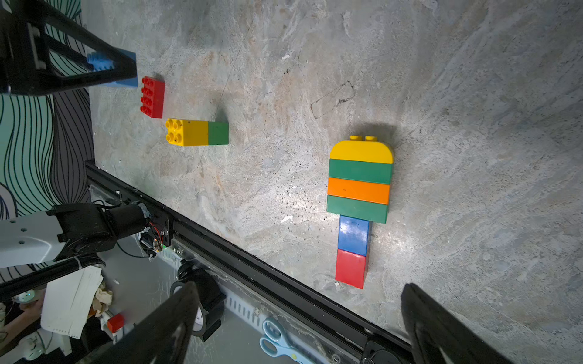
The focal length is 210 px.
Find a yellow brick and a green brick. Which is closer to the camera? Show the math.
Yellow brick: at (187, 132), depth ≈ 26.9 cm
Green brick: at (357, 209), depth ≈ 21.9 cm
Comparison: 21.9 < 26.9
Closer to the camera: green brick
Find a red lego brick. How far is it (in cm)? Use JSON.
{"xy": [152, 90], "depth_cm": 37.2}
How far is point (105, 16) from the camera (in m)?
0.439
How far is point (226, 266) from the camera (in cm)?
38.1
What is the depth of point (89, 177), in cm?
59.6
